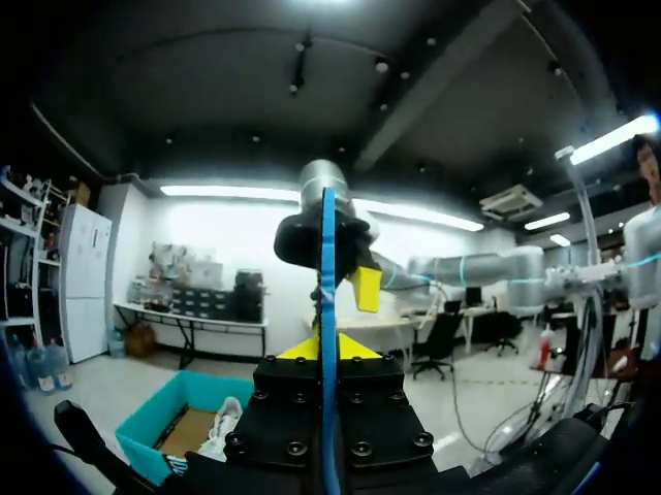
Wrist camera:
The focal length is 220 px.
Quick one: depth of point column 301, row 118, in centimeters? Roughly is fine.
239 cm
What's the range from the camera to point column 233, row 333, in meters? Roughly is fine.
2.80 m
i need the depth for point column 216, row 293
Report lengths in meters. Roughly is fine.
2.48 m
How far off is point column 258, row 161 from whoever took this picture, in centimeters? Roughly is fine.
299 cm
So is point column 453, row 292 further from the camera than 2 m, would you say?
yes
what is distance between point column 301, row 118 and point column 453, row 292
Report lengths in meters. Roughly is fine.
4.10 m
